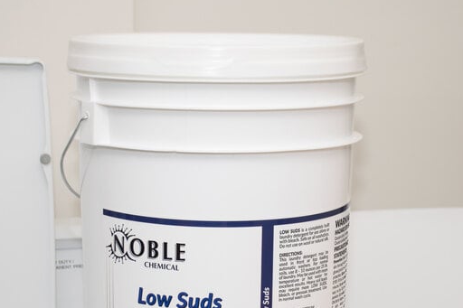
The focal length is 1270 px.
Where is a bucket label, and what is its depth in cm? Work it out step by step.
Position in the image: (224, 298)
Opposite edges: (107, 303), (344, 294)
Apparent span = √((344 − 107)² + (303 − 294)²) = 237 px
Physical span ≈ 25.5 cm
Depth = focal length × physical span ÷ apparent span = 1270 × 25.5 ÷ 237 = 136.6 cm
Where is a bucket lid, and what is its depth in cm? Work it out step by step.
Position in the image: (214, 57)
Opposite edges: (70, 57), (363, 57)
Apparent span = 363 − 70 = 293 px
Physical span ≈ 30.0 cm
Depth = focal length × physical span ÷ apparent span = 1270 × 30.0 ÷ 293 = 130.0 cm
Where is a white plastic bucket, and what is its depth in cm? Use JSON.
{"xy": [213, 254], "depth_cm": 133.8}
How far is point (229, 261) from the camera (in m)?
1.342
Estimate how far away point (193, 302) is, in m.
1.358
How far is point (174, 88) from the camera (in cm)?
130.9
